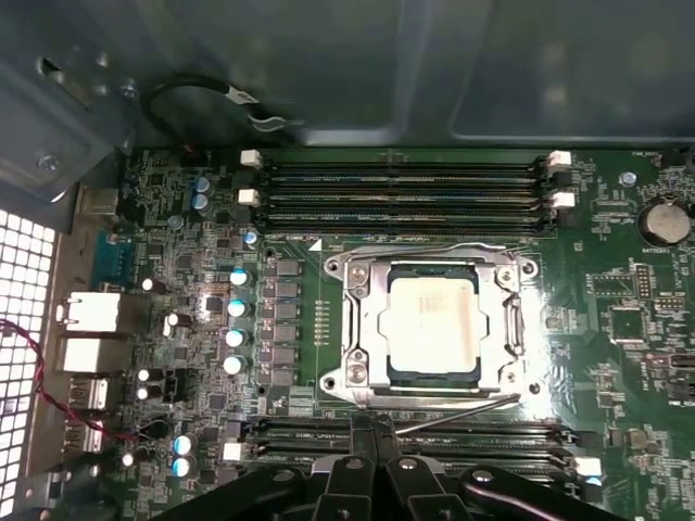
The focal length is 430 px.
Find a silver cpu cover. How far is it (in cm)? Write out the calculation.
Location: (432, 314)
Endpoints: (342, 323), (523, 328)
Span in pixels = √((523 − 342)² + (328 − 323)²) = 181 px
Real span ≈ 8.4 cm
Distance = focal length × real span ÷ span in pixels = 430 × 8.4 ÷ 181 = 20.0 cm
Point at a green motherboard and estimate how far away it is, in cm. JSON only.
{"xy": [606, 304], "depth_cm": 20.2}
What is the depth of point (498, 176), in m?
0.214
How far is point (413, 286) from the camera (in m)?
0.200
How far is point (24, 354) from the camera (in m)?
0.167
